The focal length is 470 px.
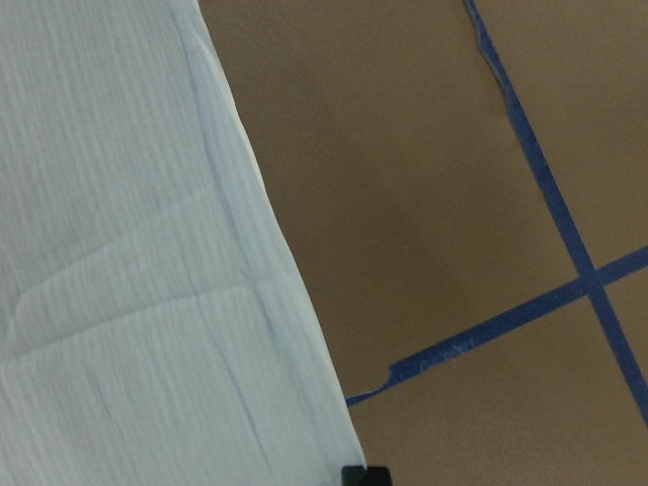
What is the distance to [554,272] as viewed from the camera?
0.25 metres

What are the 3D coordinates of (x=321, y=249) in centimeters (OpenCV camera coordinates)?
(-0.2, 0.4, 23.8)

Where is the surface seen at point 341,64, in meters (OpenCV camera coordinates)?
(0.009, -0.095, 0.250)

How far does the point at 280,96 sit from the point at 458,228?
0.380ft

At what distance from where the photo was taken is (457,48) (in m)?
0.26

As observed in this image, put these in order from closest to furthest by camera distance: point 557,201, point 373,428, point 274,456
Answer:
1. point 274,456
2. point 373,428
3. point 557,201

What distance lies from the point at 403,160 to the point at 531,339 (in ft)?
0.38

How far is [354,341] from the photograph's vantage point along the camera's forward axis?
235mm

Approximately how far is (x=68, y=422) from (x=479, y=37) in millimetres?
286

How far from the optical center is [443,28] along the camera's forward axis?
0.26m

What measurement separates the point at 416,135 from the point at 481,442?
0.16 m

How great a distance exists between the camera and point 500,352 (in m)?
0.24

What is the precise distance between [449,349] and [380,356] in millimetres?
36

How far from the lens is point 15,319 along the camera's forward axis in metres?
0.22

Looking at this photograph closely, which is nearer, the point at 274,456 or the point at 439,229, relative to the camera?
the point at 274,456

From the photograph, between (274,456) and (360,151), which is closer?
(274,456)

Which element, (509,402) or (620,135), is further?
(620,135)

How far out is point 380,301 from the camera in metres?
0.24

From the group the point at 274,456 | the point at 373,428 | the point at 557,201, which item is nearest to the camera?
the point at 274,456

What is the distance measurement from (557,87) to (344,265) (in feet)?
0.51

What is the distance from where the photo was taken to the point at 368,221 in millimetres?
242

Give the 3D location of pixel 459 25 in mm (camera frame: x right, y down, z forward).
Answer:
(74, -120, 259)

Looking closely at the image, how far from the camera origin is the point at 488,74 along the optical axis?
0.26 meters
